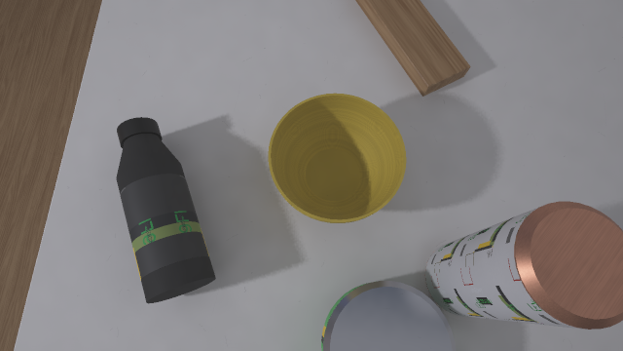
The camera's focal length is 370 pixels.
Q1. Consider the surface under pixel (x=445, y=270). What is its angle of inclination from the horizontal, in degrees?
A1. 90 deg.

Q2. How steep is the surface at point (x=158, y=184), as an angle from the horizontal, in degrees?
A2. 23 deg.

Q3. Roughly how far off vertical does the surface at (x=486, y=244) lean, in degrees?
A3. 0 deg.

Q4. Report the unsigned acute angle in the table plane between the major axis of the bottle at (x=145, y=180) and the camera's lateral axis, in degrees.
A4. 68 deg.

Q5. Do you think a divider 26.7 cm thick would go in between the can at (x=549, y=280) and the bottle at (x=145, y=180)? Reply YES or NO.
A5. NO.

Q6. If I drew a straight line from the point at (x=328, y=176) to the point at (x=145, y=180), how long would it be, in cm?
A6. 13.6 cm.

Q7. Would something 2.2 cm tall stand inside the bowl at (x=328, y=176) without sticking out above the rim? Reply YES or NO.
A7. YES.

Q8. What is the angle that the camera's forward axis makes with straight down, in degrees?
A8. 18 deg.

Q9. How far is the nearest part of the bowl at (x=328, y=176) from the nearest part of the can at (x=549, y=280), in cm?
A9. 4.9 cm.

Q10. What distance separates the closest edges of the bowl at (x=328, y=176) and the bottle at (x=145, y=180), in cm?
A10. 6.3 cm.

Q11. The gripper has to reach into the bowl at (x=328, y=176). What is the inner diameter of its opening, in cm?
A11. 9.3 cm.

